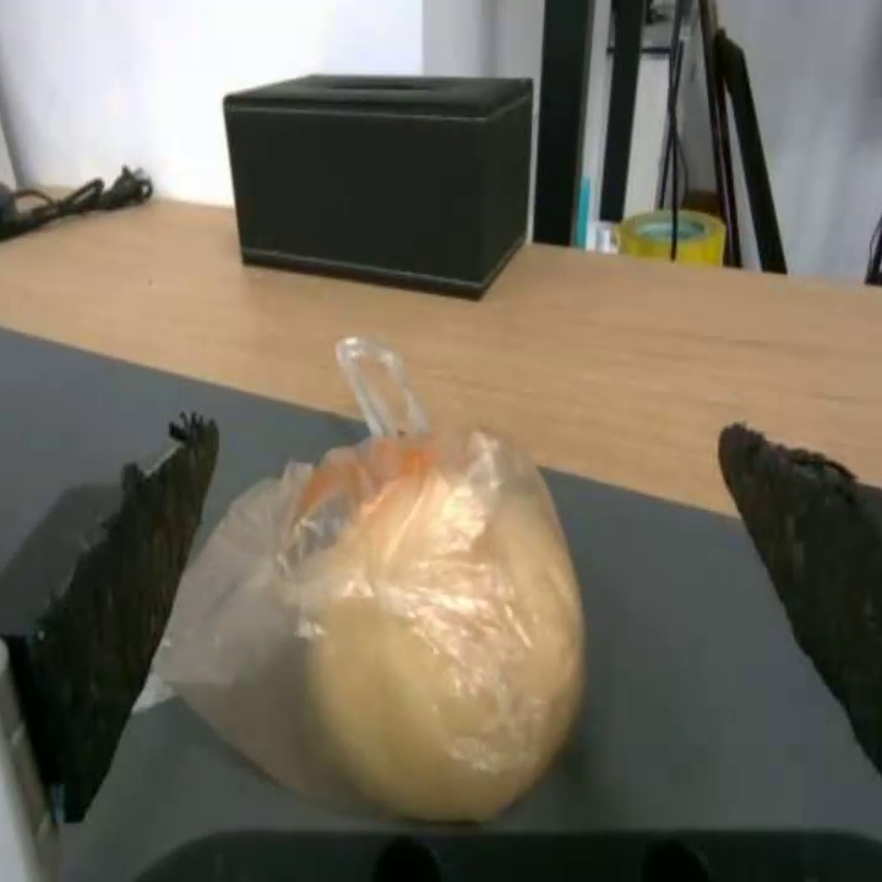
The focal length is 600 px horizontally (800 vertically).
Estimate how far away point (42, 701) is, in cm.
7.1
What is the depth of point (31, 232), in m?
0.576
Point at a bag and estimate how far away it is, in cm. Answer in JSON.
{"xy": [375, 632], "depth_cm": 14.3}
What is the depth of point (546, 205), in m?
0.622
